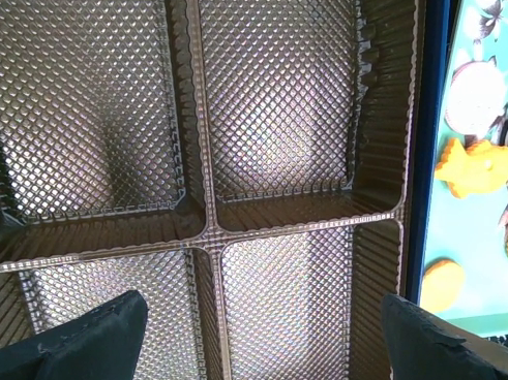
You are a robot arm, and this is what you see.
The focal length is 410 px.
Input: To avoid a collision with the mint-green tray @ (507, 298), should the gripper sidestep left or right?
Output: left
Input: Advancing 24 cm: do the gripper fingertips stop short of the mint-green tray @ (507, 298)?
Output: no
